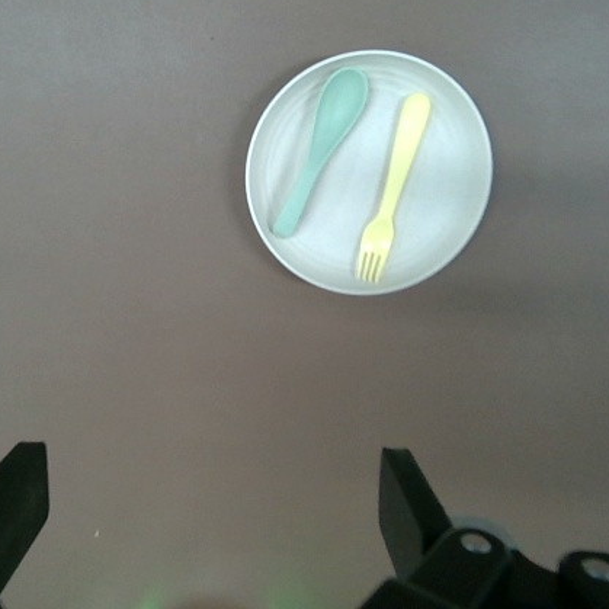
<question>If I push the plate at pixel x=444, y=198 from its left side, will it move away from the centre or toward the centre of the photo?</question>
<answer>Away from the centre.</answer>
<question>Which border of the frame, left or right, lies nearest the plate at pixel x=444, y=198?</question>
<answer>Right.</answer>
